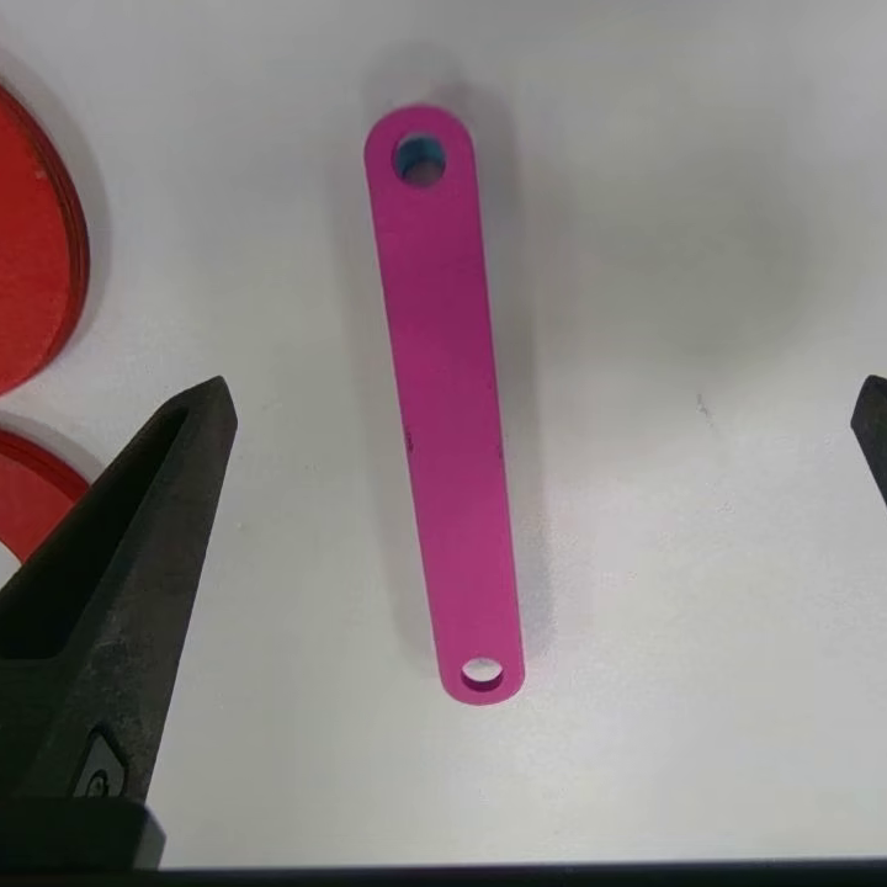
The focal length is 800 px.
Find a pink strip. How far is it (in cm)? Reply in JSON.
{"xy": [445, 407], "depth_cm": 16.0}
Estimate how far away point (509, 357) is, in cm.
16.6
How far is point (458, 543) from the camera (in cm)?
17.2
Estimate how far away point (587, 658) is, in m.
0.195
